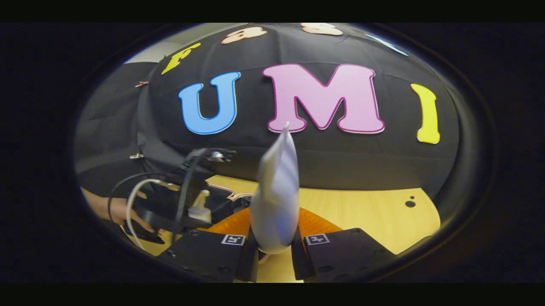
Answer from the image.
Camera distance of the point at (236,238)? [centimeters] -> 7.0 centimeters, roughly.
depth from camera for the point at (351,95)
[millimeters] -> The camera is 317 millimeters from the point at (351,95).
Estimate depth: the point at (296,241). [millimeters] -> Looks like 75 millimeters.
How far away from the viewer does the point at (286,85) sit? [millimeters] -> Estimated at 376 millimeters.
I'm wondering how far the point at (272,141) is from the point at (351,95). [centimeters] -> I'd say 31.5 centimeters.
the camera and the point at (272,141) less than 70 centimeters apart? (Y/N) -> Y
